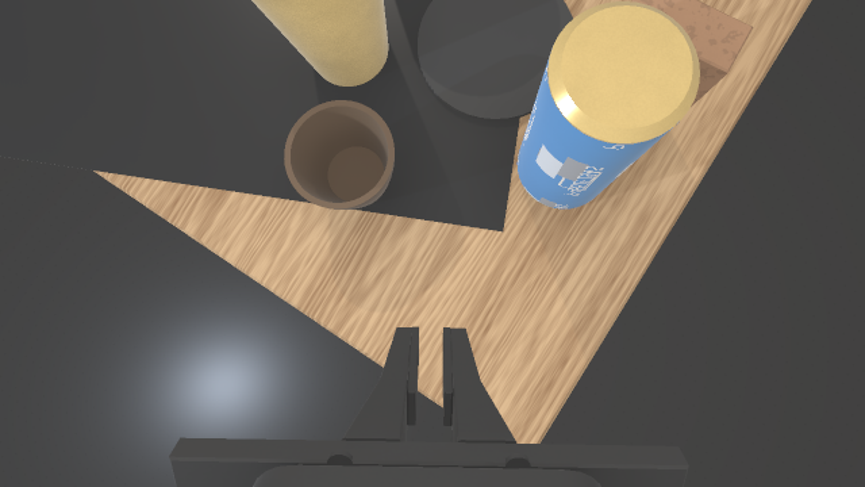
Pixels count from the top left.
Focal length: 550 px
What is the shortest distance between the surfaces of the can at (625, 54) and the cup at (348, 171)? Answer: 7cm
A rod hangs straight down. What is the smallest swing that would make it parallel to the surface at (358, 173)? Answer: 90°
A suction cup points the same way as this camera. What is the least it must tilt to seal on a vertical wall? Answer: 82°
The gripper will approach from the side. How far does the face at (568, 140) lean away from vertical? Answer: 0°
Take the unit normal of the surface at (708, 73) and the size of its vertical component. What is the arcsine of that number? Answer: 0°
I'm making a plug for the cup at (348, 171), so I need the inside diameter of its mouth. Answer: 5cm
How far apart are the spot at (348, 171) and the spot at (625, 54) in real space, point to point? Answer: 18cm
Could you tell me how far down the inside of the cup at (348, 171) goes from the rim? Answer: 4cm
